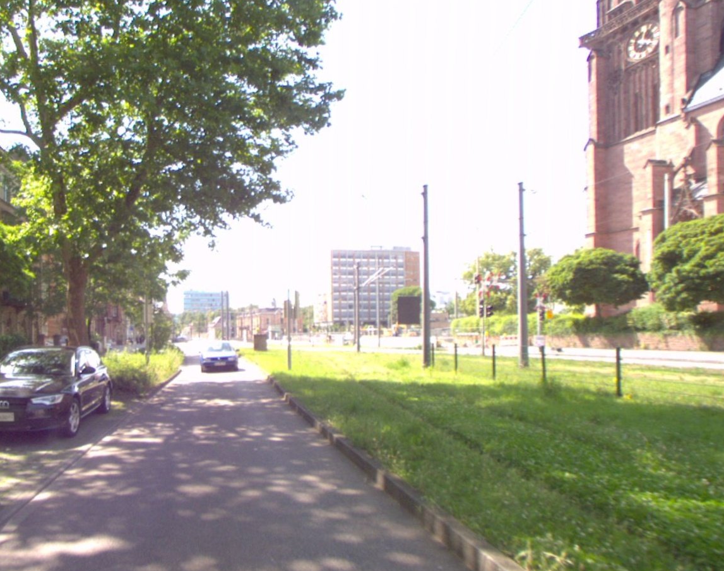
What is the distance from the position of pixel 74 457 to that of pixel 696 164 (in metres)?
62.9

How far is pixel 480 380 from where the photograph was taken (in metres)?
19.9

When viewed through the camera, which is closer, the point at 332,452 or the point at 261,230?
the point at 332,452

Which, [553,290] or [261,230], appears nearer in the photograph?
[261,230]

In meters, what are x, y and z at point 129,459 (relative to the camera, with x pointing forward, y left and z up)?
(7.46, 3.30, -2.46)

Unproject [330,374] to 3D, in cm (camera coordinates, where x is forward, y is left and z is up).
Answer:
(2174, 140, -332)

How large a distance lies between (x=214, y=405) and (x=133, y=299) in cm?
3876

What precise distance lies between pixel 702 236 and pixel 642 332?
824 cm

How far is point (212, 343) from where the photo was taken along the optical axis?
85.8 ft

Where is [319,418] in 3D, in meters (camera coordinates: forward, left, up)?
(10.83, 0.88, -2.50)

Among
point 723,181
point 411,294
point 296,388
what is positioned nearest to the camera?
point 296,388

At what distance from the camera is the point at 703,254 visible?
3870cm

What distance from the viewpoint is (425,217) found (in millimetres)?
24429

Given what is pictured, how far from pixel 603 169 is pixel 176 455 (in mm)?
69057

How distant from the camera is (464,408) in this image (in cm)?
1245

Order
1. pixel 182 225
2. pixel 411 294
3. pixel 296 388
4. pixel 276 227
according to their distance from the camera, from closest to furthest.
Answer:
pixel 296 388, pixel 276 227, pixel 182 225, pixel 411 294

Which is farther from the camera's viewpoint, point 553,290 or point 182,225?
point 553,290

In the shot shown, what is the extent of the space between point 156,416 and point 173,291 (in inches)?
1518

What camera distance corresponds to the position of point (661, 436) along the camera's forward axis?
9.52 meters

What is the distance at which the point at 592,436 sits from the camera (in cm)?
921

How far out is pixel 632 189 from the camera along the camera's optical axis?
224 feet

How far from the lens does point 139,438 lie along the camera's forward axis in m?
9.09

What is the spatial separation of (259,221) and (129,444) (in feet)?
31.0
